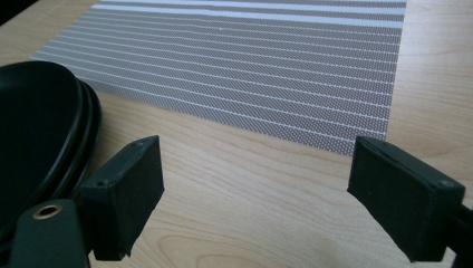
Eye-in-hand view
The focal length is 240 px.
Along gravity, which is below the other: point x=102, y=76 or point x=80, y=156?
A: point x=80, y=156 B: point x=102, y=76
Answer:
B
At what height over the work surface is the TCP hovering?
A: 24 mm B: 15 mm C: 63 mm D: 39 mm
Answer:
C
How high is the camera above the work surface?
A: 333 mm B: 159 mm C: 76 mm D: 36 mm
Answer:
B
